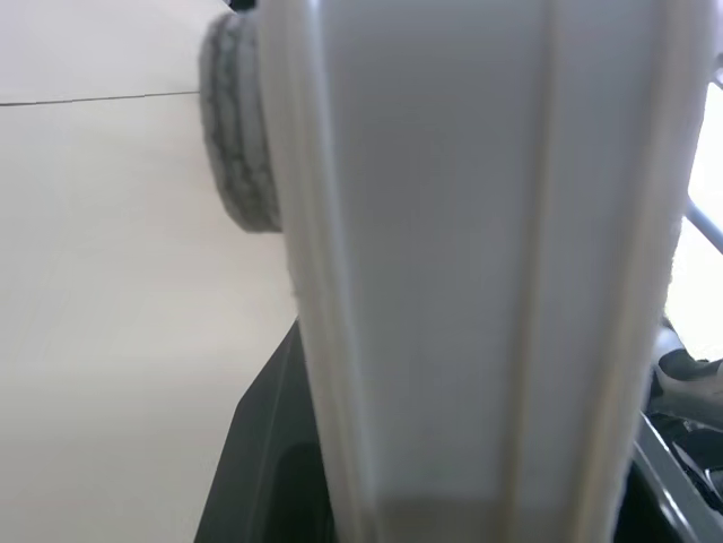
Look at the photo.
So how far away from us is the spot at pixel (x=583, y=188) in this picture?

Around 5.0 centimeters

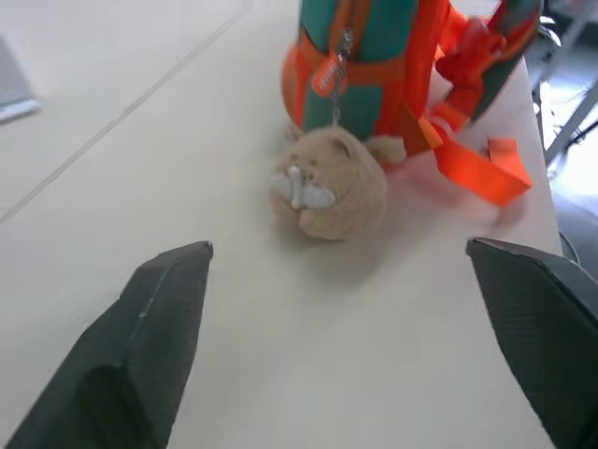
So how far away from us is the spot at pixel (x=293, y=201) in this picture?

Around 23.1 centimeters

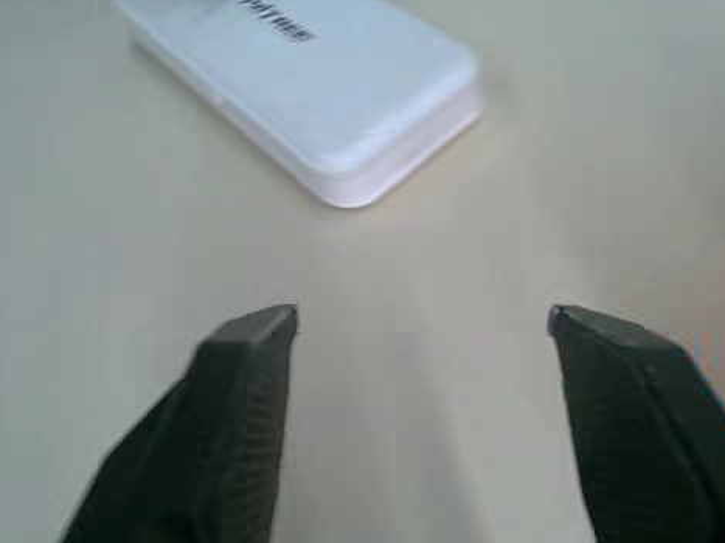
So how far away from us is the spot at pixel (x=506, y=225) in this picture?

Around 20.3 centimeters

